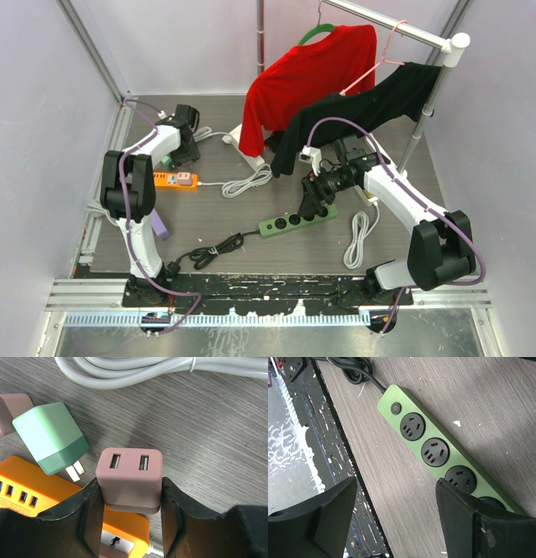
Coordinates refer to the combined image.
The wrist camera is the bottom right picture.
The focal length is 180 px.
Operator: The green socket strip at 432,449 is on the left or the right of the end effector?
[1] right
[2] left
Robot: [1] right
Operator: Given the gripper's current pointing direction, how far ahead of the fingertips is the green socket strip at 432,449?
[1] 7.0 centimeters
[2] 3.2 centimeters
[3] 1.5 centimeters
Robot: [1] 7.0 centimeters
